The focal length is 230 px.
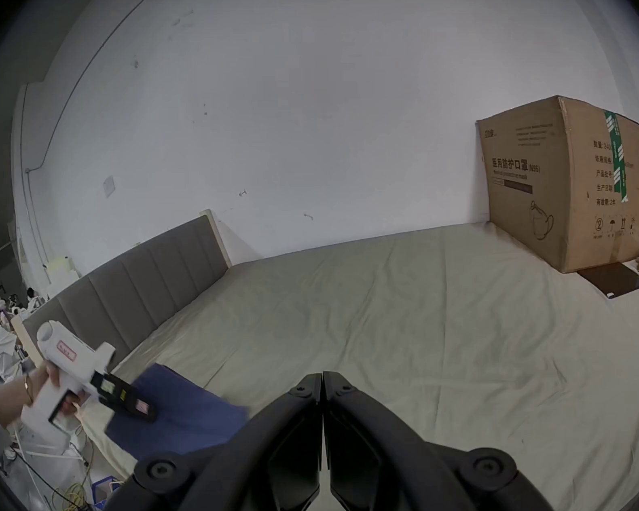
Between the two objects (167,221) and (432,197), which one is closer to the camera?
(432,197)

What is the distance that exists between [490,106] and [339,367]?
122.1 cm

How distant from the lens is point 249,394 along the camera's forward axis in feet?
1.260

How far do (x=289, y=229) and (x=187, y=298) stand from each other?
2.083 ft

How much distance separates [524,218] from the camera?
0.603 m

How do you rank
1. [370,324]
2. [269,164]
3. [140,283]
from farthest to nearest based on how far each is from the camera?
[269,164], [140,283], [370,324]

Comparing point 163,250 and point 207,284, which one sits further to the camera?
point 207,284

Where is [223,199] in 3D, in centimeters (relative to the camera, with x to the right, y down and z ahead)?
(-56.2, -33.1, 125.4)

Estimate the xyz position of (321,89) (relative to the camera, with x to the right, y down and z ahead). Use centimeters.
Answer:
(0.4, -78.0, 91.0)

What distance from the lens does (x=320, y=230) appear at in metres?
1.180

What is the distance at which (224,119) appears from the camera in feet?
3.501

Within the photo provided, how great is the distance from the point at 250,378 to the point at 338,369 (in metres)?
0.192

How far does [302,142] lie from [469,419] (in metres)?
1.162

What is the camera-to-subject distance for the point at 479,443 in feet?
0.594

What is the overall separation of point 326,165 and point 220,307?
78.7cm

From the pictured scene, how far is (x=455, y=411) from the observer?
24.3 centimetres

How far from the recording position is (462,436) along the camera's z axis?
0.203m

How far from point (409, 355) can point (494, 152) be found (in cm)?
91.2

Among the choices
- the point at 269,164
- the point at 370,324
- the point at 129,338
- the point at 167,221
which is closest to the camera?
the point at 370,324

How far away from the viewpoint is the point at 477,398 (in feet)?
0.806

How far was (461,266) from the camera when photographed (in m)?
0.613

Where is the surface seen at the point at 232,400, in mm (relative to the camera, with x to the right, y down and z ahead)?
(-177, 284, 376)

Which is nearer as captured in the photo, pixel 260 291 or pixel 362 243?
pixel 260 291
